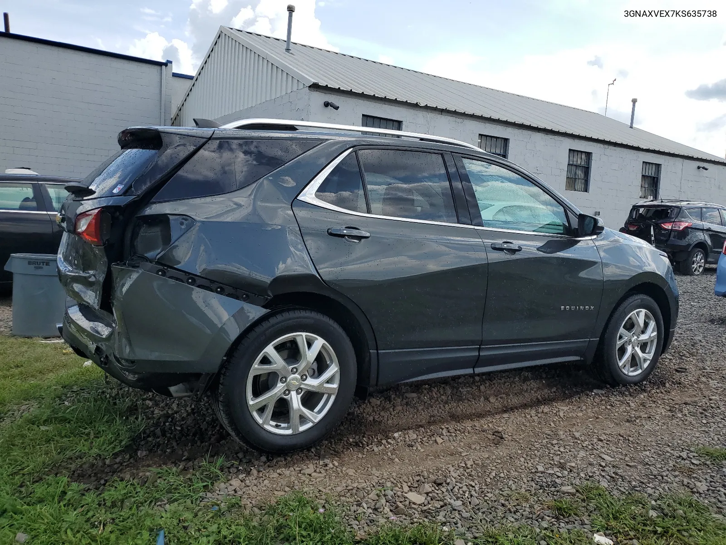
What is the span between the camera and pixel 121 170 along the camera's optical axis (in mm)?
2996

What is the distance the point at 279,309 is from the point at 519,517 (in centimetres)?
150

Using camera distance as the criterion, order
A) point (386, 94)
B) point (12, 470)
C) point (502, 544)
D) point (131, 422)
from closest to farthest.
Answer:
point (502, 544), point (12, 470), point (131, 422), point (386, 94)

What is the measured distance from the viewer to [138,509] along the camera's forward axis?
253 cm

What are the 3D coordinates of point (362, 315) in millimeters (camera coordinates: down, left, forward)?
(242, 4, 3207)

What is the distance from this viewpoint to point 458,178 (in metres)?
3.70

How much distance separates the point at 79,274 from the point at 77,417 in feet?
3.07

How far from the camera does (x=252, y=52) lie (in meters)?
15.0

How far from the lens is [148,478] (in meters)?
2.79

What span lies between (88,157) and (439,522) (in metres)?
17.8

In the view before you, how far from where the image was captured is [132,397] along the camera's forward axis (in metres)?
3.78

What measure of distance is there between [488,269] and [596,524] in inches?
62.9

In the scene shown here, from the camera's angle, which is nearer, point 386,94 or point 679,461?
point 679,461

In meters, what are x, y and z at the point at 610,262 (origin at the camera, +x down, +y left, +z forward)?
(-0.07, -1.85, 4.30)

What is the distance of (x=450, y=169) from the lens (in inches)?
146

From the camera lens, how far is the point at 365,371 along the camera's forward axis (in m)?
3.31

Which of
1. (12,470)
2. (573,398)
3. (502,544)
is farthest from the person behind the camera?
(573,398)

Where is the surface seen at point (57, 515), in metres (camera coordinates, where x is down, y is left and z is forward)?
(1.03, 1.29, 2.43)

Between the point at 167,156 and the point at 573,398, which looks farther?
the point at 573,398

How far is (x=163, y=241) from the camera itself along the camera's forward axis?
9.09ft

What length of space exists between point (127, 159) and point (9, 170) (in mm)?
6266

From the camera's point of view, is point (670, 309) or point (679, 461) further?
point (670, 309)

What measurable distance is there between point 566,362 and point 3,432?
3.70m
